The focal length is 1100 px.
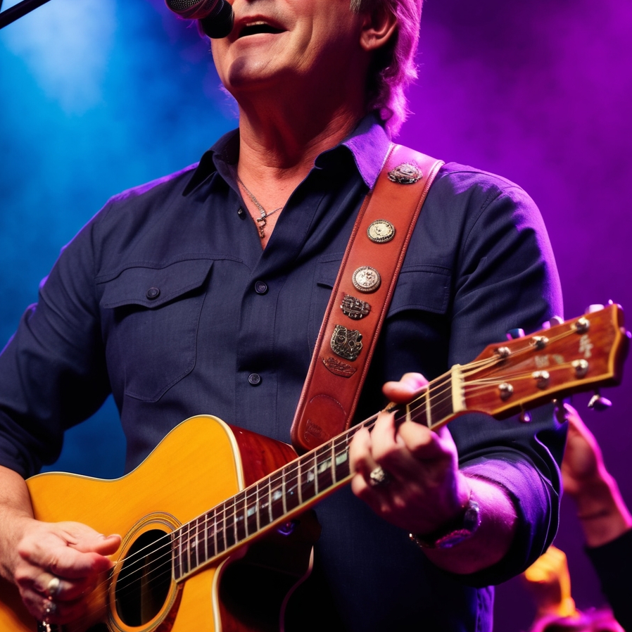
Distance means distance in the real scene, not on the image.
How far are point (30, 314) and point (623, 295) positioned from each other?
4.17 meters

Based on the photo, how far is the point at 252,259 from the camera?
2.28 m

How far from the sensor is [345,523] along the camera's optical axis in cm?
194

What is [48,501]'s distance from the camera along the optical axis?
2383 mm

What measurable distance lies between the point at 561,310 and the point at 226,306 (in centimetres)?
66

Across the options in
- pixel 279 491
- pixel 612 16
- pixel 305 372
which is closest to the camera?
pixel 279 491

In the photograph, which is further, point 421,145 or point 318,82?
point 421,145

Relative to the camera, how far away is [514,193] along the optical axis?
220cm

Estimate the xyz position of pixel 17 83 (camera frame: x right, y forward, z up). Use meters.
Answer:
(-1.85, 6.74, 1.44)

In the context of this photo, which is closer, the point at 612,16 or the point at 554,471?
the point at 554,471

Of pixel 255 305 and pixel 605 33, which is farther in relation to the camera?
pixel 605 33

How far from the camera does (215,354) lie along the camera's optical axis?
7.17 ft

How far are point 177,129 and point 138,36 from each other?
0.63 m

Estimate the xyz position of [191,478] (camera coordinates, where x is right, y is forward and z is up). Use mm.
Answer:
(-228, 2019, -297)

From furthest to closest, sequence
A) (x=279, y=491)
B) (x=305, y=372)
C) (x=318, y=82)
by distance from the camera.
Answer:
1. (x=318, y=82)
2. (x=305, y=372)
3. (x=279, y=491)

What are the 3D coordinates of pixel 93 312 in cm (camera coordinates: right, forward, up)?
(-52, 254, 1)

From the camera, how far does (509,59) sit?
638 centimetres

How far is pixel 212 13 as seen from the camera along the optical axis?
2298mm

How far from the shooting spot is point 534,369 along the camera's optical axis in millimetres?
1566

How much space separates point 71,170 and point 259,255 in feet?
15.7

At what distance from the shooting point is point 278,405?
2.08 meters

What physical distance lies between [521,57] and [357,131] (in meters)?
4.19

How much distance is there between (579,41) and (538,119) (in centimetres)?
49
